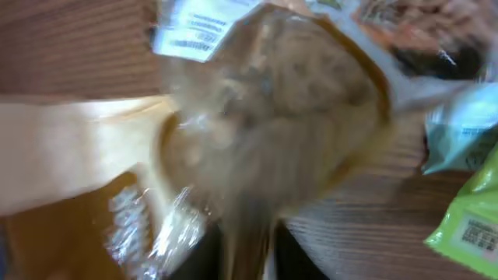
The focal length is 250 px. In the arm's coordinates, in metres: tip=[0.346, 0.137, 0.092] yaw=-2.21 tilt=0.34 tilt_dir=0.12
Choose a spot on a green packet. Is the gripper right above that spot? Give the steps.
Green packet: at (467, 225)
Spot straight below the gripper: (277, 164)
Gap right in the picture ~ 0.092 m
Gap up in the picture ~ -0.006 m
Picture right, in the arm's axes = (cos(yaw), sin(yaw)) = (cos(-2.21), sin(-2.21)) = (-0.597, -0.803)
Picture up, in the arm's axes = (-sin(yaw), cos(yaw)) = (0.803, -0.597)
Move = gap right * picture right + gap up * picture up = 0.092 * (-0.597, -0.803) + (-0.006) * (0.803, -0.597) = (-0.060, -0.070) m
New position = tip + move = (0.346, 0.137) + (-0.060, -0.070) = (0.286, 0.067) m
Distance to move = sqrt((-0.060)**2 + (-0.070)**2) = 0.092 m
Lined up (within 0.02 m)? 0.092 >= 0.02, so no
